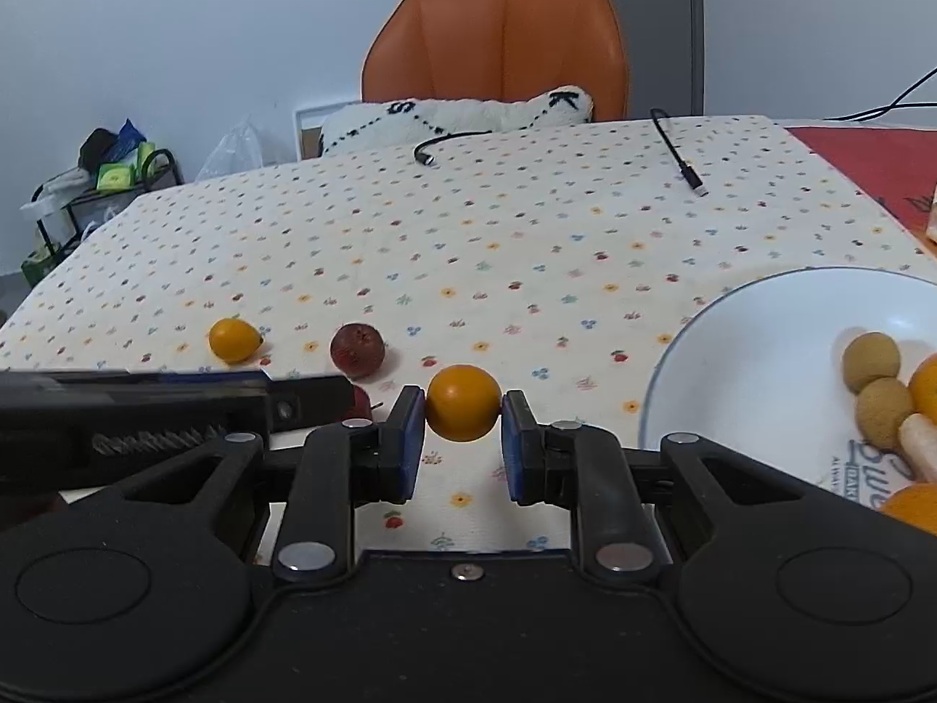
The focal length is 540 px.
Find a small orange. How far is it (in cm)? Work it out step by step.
Pixel: (461, 403)
Edges: (463, 364), (463, 442)
Size in pixels = 442 - 364 = 78 px
Physical size ~ 2.0 cm
Distance = focal length * physical size / size in pixels = 540 * 2.0 / 78 = 13.8 cm
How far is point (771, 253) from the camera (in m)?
0.290
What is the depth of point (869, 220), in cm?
30.1
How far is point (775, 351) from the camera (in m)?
0.199
